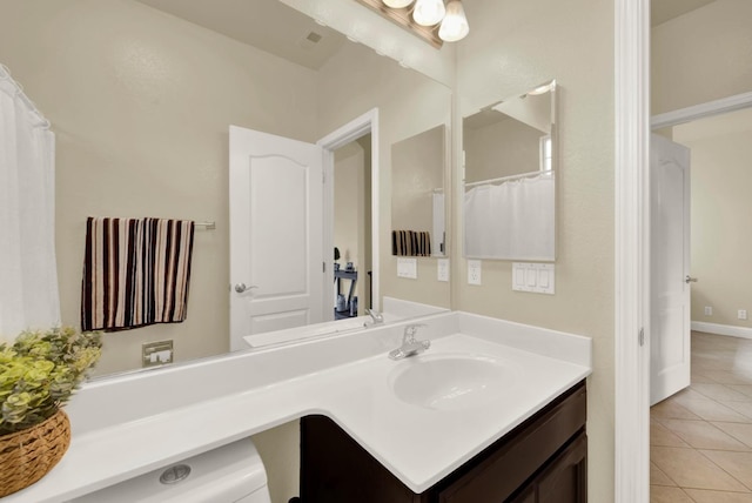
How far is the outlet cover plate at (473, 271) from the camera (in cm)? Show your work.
Edge pixels: (474, 259), (474, 285)
Physical span ≈ 12.0 cm
Span in the image = 285 − 259 = 26 px
Focal length ≈ 340 px
Distance = focal length × physical span ÷ span in the image = 340 × 12.0 ÷ 26 = 156.9 cm
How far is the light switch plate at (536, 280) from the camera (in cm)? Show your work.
Edge pixels: (512, 278), (554, 278)
Physical span ≈ 17.2 cm
Span in the image = 554 − 512 = 42 px
Distance = focal length × physical span ÷ span in the image = 340 × 17.2 ÷ 42 = 139.2 cm
